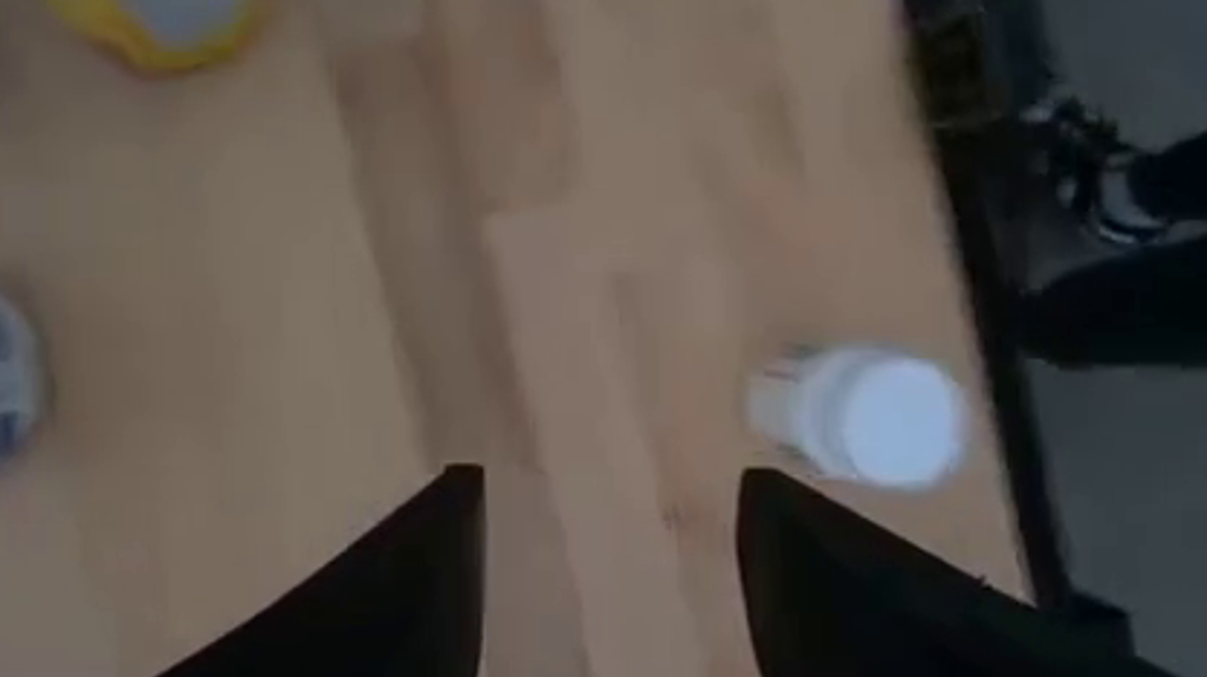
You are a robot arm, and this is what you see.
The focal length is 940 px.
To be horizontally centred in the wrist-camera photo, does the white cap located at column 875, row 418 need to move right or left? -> left
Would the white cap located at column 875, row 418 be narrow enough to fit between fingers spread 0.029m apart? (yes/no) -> no
